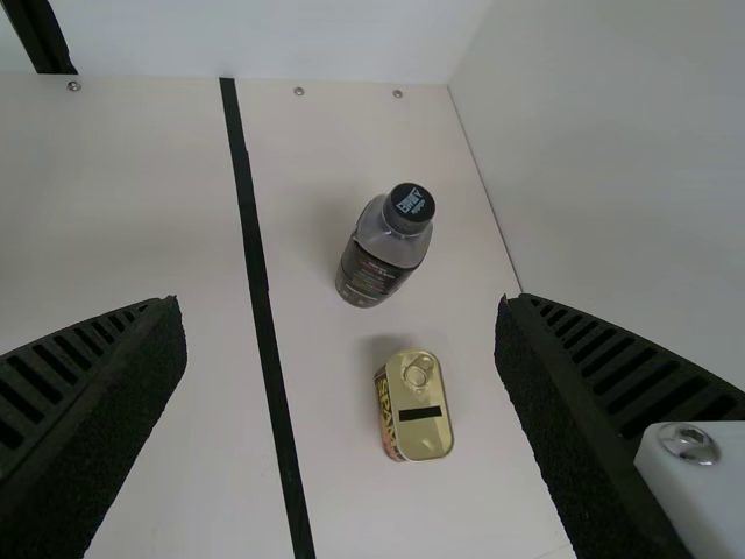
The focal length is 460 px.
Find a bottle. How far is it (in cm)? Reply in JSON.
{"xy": [389, 241], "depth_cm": 38.3}
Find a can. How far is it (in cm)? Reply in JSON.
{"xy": [414, 418], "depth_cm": 41.8}
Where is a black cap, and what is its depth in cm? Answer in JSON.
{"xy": [410, 204], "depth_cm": 36.4}
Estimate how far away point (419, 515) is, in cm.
43.0
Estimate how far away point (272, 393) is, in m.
0.44
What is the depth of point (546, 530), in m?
0.46
